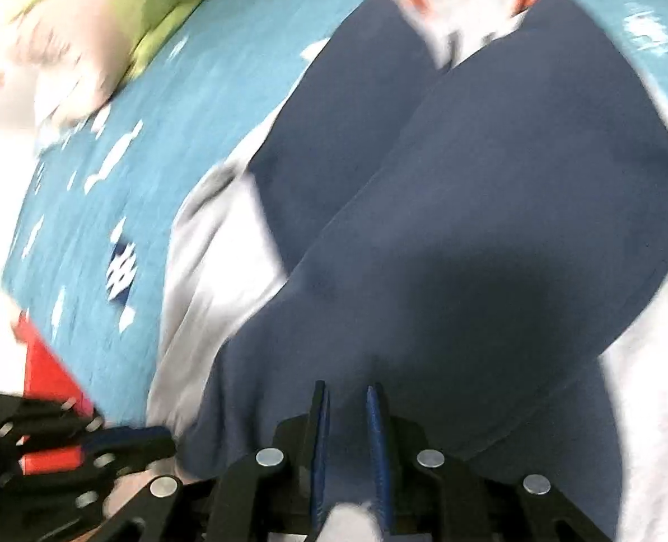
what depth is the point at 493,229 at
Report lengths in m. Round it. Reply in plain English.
Seen from the camera, the point at 493,229 lies at a depth of 0.19 meters.
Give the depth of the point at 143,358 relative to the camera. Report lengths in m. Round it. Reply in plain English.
In this image, the depth of the point at 143,358 is roughly 0.32 meters.
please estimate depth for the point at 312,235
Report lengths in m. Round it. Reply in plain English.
From the lens, the point at 312,235 is about 0.26 meters away.
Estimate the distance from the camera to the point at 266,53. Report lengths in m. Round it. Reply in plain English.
The point at 266,53 appears at a camera distance of 0.38 meters.
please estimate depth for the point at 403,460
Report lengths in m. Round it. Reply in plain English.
The scene depth at the point at 403,460 is 0.08 meters.
